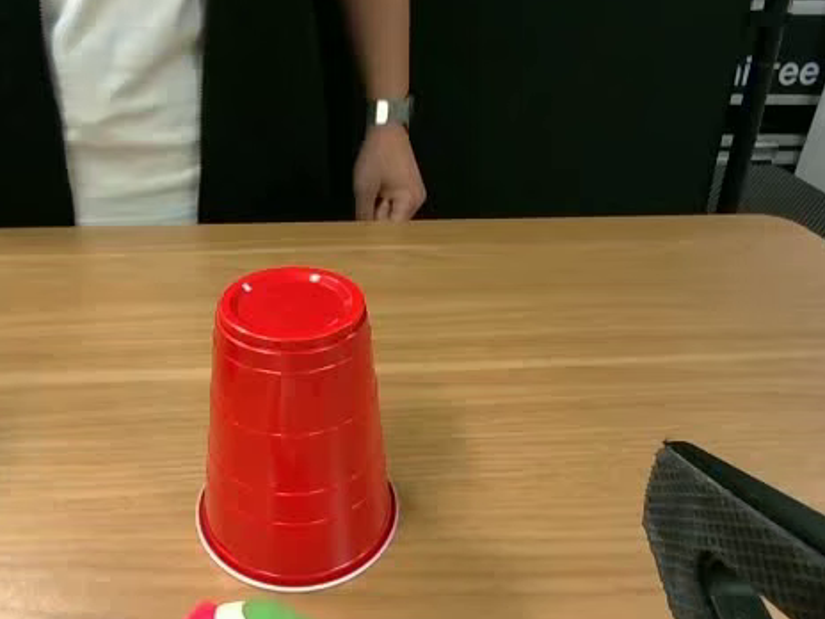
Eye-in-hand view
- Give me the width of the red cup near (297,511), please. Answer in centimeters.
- 7 centimeters.
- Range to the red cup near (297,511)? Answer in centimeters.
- 28 centimeters.
